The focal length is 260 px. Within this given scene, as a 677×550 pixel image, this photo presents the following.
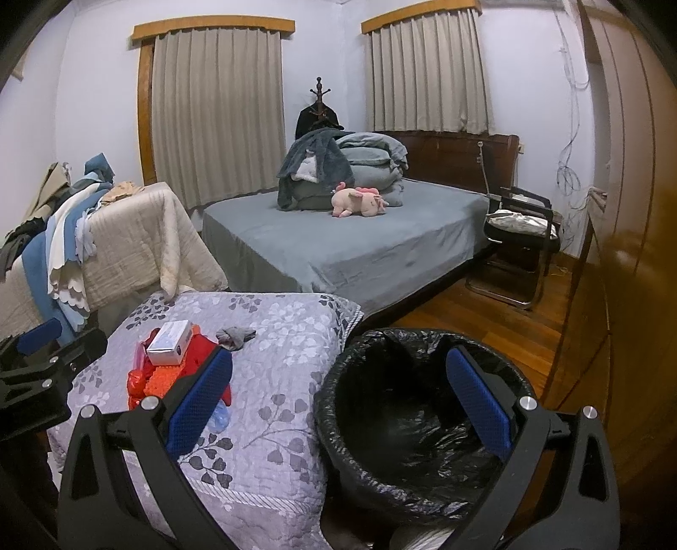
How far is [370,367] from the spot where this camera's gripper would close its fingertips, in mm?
320

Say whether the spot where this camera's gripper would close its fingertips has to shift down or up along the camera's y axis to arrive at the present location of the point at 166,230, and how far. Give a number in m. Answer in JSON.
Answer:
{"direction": "up", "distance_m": 0.167}

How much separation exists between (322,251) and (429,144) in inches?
81.89

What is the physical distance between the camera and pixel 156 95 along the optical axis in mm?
1519

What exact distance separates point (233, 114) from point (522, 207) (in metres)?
2.674

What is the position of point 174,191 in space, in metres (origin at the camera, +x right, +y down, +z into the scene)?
(-1.658, -0.853, 2.096)

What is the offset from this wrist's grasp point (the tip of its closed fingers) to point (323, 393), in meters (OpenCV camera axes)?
(-0.024, 0.126, 0.209)

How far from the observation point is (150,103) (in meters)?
1.538

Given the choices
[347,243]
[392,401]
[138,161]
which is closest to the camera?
[392,401]

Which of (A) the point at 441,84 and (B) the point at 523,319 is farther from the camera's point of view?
(A) the point at 441,84

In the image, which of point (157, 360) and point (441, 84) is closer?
point (157, 360)

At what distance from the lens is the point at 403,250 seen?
1.136m

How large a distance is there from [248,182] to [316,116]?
1.108 meters

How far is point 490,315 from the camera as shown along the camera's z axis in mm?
1268

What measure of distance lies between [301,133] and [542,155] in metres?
2.539

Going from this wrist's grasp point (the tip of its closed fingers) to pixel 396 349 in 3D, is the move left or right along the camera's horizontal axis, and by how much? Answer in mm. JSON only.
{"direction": "right", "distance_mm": 97}

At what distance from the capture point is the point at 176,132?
1.845 metres

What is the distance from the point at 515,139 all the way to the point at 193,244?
2417 millimetres

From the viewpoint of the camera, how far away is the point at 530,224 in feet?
3.736

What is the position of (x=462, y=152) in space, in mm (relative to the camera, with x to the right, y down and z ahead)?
(1145, -1172, 2038)

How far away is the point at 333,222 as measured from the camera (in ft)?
4.254

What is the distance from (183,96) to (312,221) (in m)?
2.055

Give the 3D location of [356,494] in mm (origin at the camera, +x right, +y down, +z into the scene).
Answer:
(18, 243, 214)

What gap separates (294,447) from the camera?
287 millimetres

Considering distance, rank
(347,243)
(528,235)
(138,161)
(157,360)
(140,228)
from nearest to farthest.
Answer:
(157,360) < (140,228) < (347,243) < (528,235) < (138,161)

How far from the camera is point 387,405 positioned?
0.450 m

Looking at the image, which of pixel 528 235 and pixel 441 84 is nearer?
pixel 528 235
